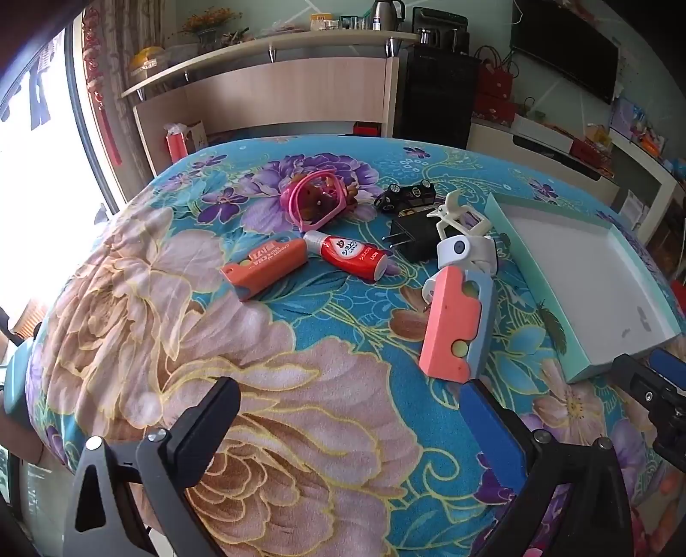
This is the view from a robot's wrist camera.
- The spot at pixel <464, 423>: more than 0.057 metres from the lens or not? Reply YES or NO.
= YES
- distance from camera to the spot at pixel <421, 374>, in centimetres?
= 16.0
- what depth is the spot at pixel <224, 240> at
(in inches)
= 9.5
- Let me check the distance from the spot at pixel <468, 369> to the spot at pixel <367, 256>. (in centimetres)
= 11.0
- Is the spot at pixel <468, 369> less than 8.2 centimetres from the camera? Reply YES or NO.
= NO
